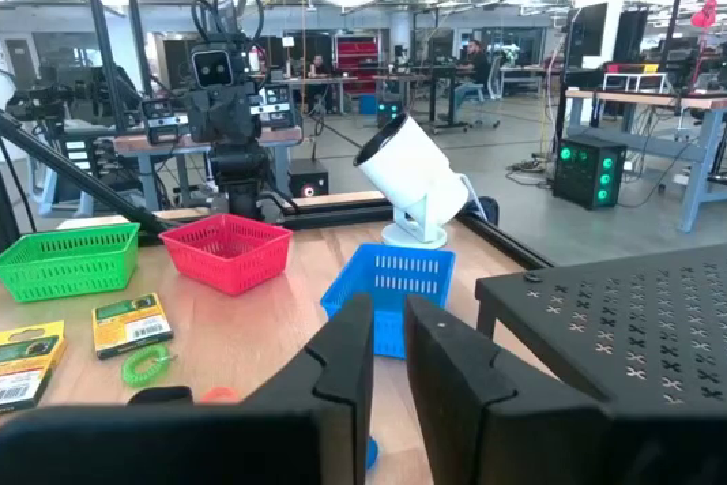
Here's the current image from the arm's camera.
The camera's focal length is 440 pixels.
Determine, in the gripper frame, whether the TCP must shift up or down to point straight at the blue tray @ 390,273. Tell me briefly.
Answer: Shift down.
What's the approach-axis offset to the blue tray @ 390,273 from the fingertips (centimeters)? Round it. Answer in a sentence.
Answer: The axial distance from the jaws to the blue tray @ 390,273 is 38cm.
